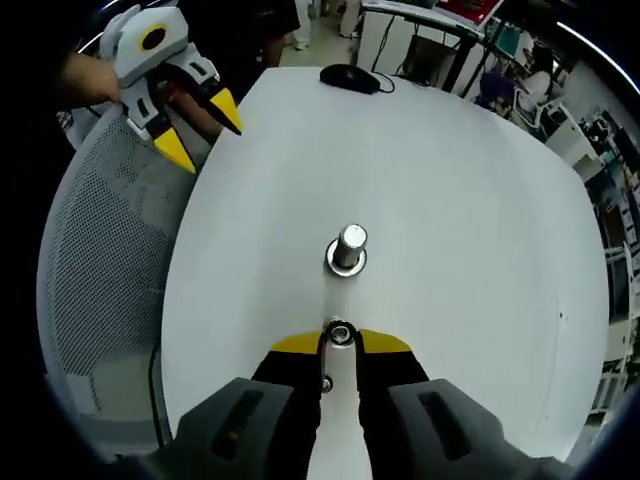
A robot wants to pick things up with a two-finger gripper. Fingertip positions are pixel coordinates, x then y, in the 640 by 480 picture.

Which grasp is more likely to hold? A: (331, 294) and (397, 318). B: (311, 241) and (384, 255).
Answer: B

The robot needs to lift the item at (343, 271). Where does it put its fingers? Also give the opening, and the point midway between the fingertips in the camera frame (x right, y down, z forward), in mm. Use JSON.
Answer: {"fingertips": [[323, 240], [370, 262]], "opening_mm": 41, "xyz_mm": [12, 10, 166]}

